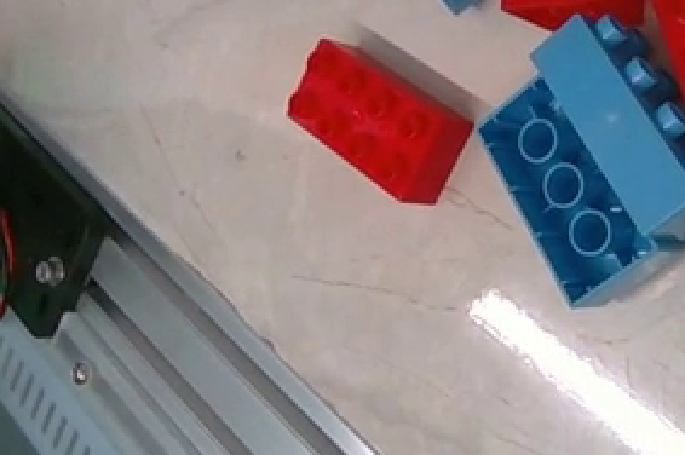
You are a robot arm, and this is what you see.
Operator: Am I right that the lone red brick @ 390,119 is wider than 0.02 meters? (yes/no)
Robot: yes
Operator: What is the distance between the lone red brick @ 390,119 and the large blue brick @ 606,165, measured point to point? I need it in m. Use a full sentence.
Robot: The direct distance between the lone red brick @ 390,119 and the large blue brick @ 606,165 works out to 0.089 meters.
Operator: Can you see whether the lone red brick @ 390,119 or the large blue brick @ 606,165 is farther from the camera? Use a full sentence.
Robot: Comparing the large blue brick @ 606,165 and the lone red brick @ 390,119, the more distant object is the lone red brick.
